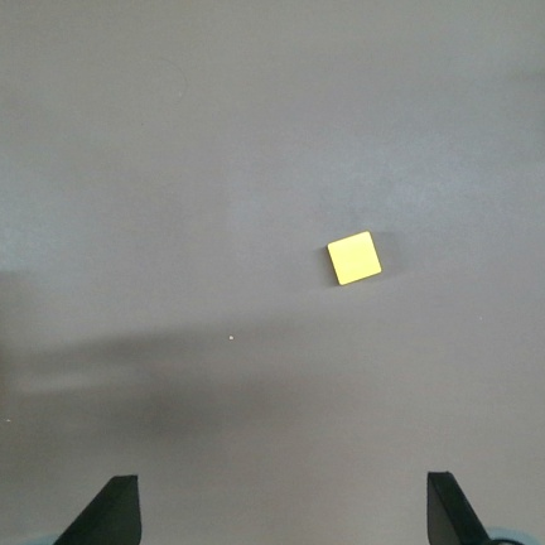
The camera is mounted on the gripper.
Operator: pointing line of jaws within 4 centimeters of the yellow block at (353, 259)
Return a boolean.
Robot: False
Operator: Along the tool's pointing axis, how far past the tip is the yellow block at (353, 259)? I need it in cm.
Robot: 40
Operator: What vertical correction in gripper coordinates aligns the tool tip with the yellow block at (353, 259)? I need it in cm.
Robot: up by 7
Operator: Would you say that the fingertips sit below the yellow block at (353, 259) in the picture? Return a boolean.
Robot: True
